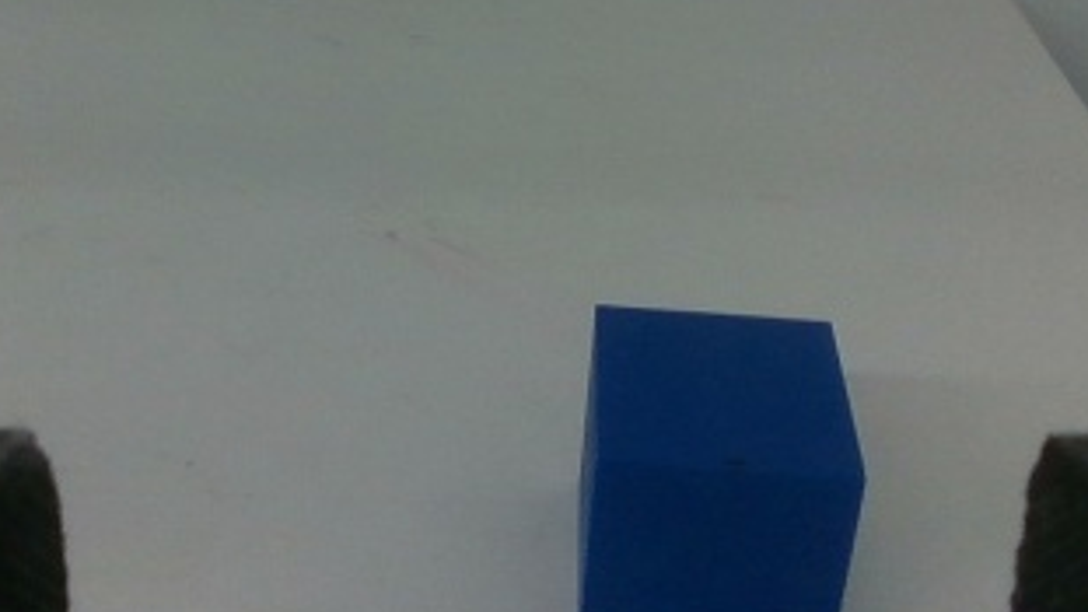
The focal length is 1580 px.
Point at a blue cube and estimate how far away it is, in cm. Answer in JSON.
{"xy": [722, 484], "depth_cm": 28.6}
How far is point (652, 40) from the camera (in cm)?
57.7
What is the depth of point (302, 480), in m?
0.36
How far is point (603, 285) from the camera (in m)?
0.43
